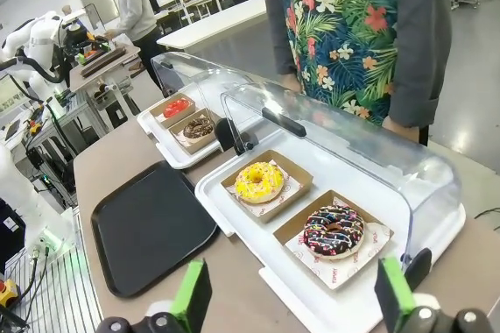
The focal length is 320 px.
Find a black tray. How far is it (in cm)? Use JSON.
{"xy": [152, 223], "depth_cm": 64.0}
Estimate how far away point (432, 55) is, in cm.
50.5
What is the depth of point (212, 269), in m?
0.516
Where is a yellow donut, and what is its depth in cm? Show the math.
Position in the image: (259, 183)
Edge pixels: (235, 183), (283, 183)
Apparent size = 283 - 235 = 48 px
Physical size ≈ 9.3 cm
Depth = focal length × physical size / apparent size = 320 × 9.3 / 48 = 62.0 cm
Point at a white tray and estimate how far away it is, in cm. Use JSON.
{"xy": [339, 315], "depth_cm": 39.8}
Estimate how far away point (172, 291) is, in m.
0.502
